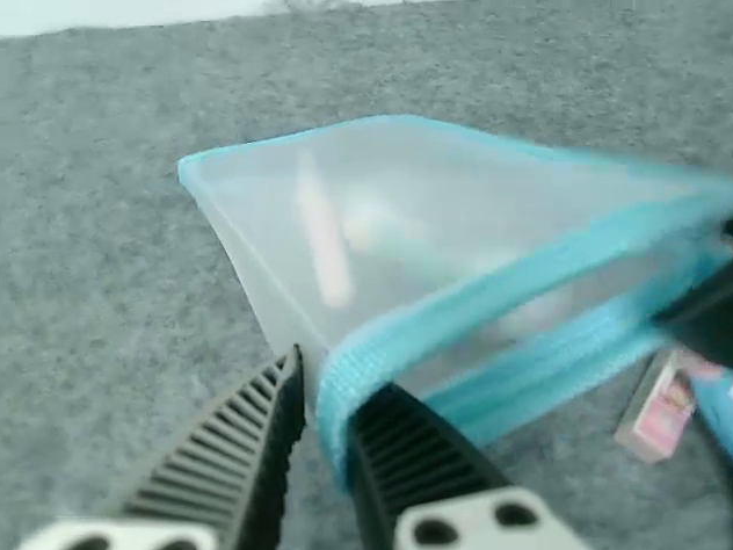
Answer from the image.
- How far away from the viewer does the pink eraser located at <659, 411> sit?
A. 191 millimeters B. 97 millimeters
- A.
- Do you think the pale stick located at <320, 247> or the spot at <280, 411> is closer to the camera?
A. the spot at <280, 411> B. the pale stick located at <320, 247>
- A.
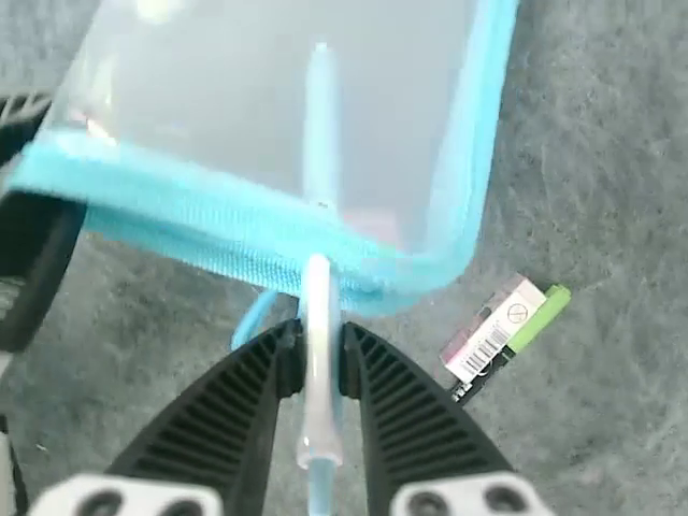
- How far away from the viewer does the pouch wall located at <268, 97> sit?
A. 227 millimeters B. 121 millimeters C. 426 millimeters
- A.
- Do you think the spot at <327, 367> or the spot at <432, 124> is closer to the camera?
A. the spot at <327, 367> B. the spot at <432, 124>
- A.
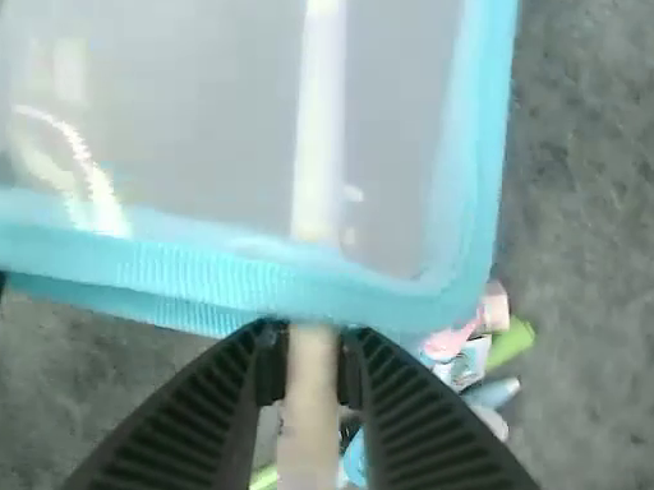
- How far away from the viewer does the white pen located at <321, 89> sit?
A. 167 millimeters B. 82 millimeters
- A.
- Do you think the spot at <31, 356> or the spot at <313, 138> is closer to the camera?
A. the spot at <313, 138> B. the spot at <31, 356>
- A.
